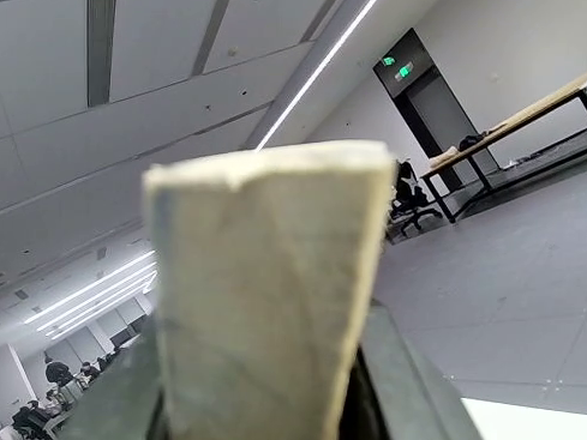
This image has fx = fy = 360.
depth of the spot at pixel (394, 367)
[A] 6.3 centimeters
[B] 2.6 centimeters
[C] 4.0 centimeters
[A] 6.3 centimeters
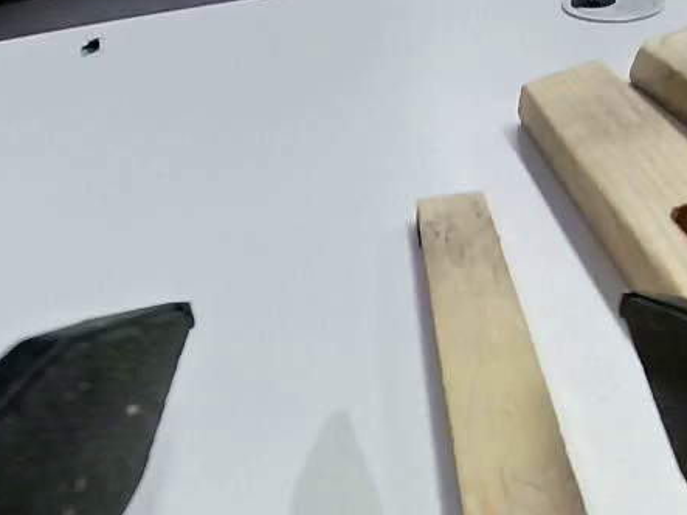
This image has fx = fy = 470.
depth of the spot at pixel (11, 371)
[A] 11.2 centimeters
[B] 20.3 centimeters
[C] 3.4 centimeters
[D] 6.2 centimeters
[D] 6.2 centimeters
